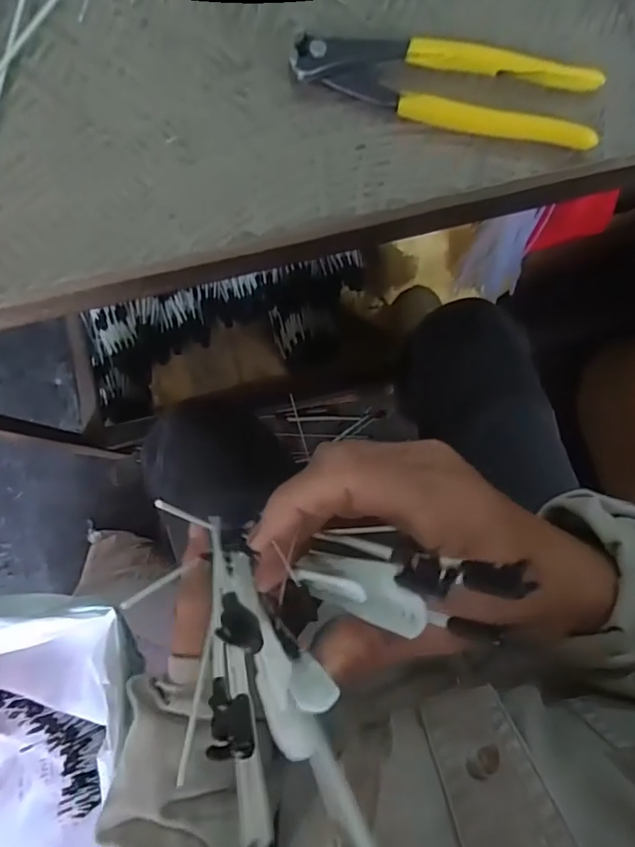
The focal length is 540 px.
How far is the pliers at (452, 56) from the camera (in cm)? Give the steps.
Opposite edges: (292, 48), (597, 90)
Actual span across the view ≈ 16.5 cm
Apparent span = √((597 - 292)² + (90 - 48)²) = 308 px
Distance = focal length × actual span / apparent span = 540 × 16.5 / 308 = 28.9 cm
